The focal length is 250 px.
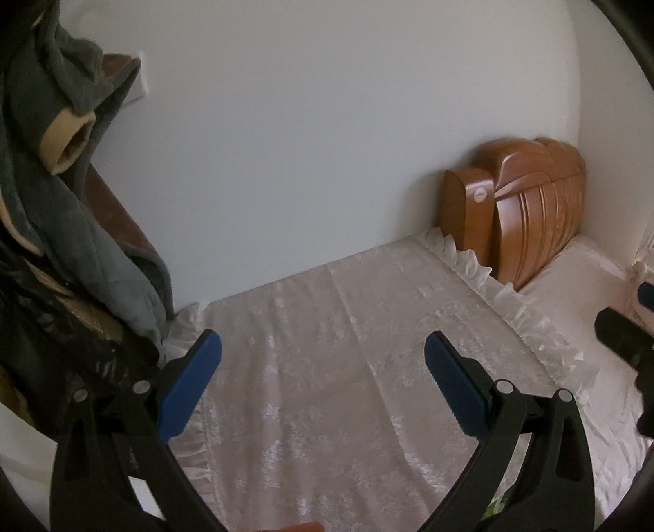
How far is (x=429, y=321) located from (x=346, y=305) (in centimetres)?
16.4

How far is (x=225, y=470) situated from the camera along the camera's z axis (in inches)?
10.02

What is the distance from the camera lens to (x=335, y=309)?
48.3 cm

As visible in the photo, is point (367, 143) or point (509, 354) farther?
point (367, 143)

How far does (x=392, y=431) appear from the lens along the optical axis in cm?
28.7

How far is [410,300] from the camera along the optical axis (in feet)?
1.565

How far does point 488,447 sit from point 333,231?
53.1 cm

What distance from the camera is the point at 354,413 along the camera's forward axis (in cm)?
32.1

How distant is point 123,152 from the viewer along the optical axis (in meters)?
0.308

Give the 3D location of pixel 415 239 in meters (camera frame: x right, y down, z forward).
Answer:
(0.246, -0.074, 0.632)

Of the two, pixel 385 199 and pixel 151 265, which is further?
pixel 385 199

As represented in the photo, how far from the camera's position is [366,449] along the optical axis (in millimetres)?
272

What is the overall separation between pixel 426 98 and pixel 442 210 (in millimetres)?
290

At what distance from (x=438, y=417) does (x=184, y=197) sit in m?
0.558

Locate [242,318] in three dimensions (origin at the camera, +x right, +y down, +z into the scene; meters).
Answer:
(-0.162, 0.105, 0.489)

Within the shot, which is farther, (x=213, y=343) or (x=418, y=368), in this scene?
(x=418, y=368)

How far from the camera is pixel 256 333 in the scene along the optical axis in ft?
1.503

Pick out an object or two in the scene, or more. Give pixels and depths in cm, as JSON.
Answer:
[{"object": "carved wooden headboard", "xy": [519, 209], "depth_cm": 58.4}]
